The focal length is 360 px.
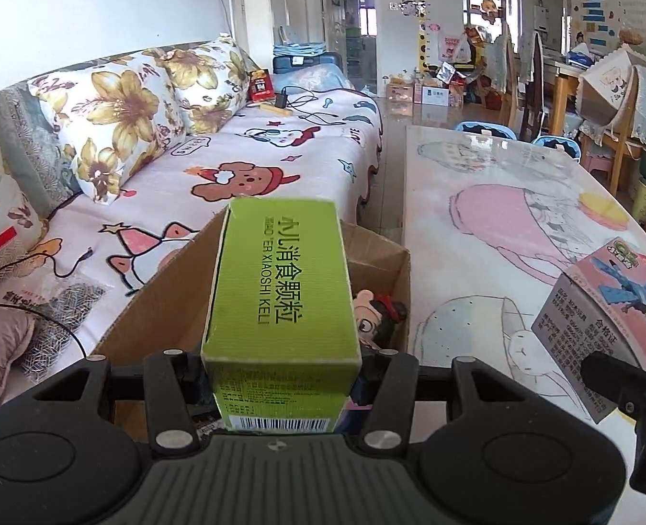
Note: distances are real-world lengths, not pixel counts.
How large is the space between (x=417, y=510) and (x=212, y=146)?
105.5 centimetres

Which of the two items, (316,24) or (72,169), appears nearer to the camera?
(72,169)

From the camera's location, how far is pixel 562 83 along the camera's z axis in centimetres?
156.5

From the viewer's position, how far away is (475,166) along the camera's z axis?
25.79 inches

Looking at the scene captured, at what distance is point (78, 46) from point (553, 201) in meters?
1.270

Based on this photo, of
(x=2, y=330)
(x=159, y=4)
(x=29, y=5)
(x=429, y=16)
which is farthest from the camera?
(x=429, y=16)

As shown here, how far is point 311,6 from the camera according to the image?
307.0cm

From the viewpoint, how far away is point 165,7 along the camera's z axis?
1.060 meters

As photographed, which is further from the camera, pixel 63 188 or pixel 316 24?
pixel 316 24

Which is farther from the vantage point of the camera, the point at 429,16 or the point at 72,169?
the point at 429,16

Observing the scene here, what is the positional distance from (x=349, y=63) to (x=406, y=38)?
4.266 ft

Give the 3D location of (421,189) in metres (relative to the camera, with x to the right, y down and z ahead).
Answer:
(0.161, -0.116, 0.551)

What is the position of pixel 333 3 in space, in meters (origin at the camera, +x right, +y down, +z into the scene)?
(0.220, -3.141, 3.493)

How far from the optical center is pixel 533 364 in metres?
0.260

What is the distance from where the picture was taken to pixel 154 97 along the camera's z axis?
75.2 cm

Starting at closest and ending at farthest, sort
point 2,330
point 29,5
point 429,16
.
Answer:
point 2,330, point 29,5, point 429,16

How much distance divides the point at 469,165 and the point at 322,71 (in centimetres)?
114.9

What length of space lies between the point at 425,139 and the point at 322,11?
3.466 meters

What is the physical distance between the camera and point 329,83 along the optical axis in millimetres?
1510

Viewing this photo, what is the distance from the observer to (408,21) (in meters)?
3.120

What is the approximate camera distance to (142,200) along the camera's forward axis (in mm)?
662

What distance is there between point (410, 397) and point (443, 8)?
4.190m

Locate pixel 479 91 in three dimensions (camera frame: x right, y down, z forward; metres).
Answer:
(1.813, -1.876, 3.393)
